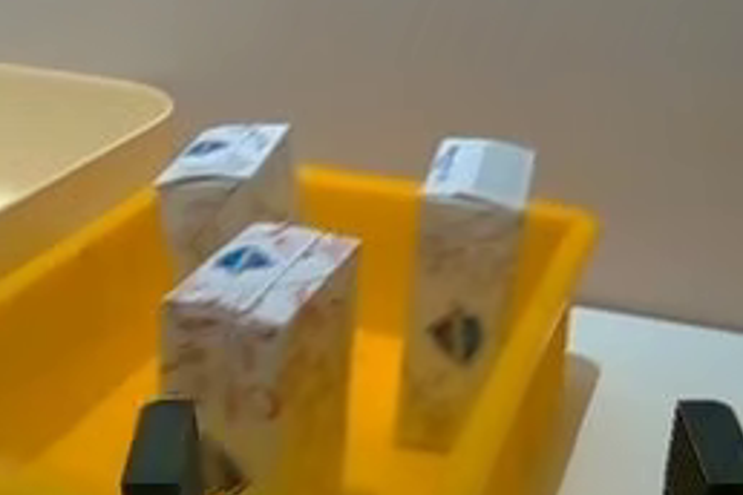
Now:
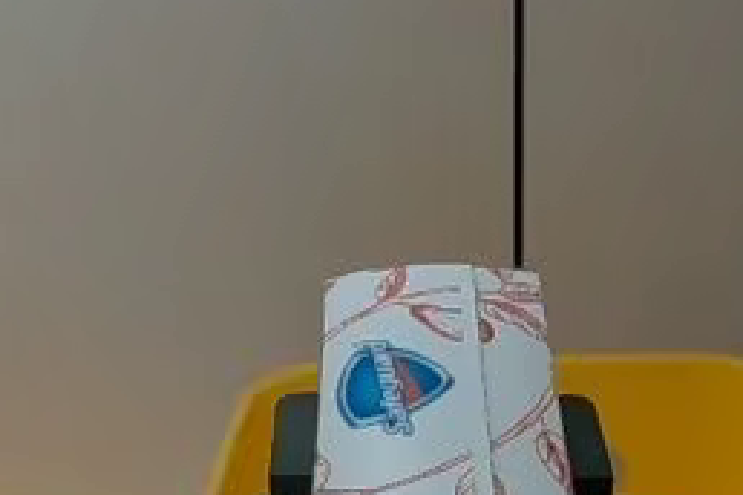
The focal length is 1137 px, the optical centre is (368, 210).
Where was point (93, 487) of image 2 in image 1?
[601, 209]
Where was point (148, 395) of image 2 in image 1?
[674, 126]
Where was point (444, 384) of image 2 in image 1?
out of view
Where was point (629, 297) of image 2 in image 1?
out of view
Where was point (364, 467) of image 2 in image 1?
out of view
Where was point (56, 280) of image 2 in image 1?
[610, 0]
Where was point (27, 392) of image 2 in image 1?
[559, 107]
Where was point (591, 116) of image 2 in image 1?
out of view
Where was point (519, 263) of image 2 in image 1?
out of view
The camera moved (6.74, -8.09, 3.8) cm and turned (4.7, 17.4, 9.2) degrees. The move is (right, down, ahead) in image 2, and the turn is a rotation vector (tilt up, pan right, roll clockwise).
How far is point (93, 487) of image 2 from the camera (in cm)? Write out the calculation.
Match in image 1: (601, 209)
Lens distortion: small
With the camera's turn undone = (601, 209) rotated by (-4.7, -17.4, -9.2) degrees = (258, 293)
Shift in y = 293 - 487 = -194 px
Pixels from centre = 293 - 210 = 83 px
Depth = (focal length · move down - pixels from centre · move ahead) / shift = (1137 · (-8.09) - 83 · 3.8) / (-194) = (-9198.33 - 315.4) / (-194) = -9513.73 / (-194) = 49.0 cm
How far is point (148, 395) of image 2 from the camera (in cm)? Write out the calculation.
Match in image 1: (674, 126)
Lens distortion: small
With the camera's turn undone = (674, 126) rotated by (-4.7, -17.4, -9.2) degrees = (313, 202)
Shift in y = 202 - 395 = -193 px
Pixels from centre = 202 - 210 = -8 px
Depth = (focal length · move down - pixels from centre · move ahead) / shift = (1137 · (-8.09) - (-8) · 3.8) / (-193) = (-9198.33 - (-30.4)) / (-193) = -9167.93 / (-193) = 47.5 cm
